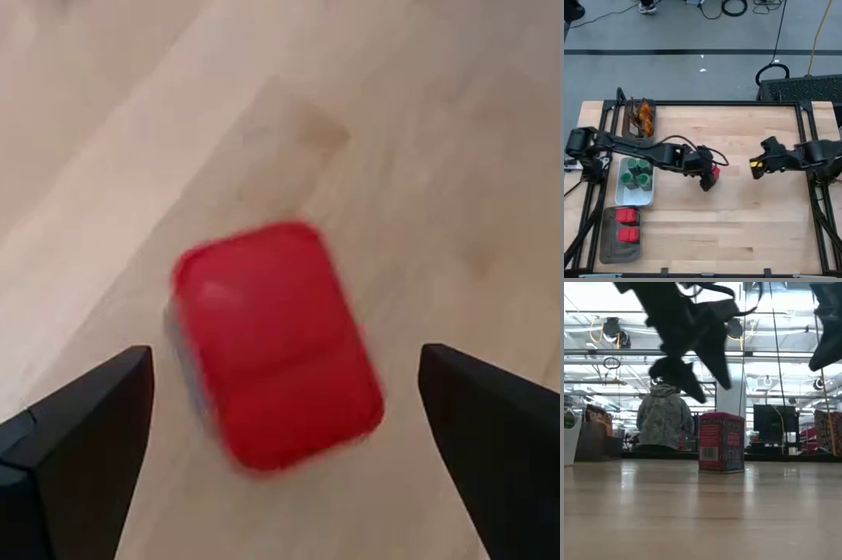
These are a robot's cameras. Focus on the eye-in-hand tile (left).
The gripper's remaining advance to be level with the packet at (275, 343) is 1.1 in.
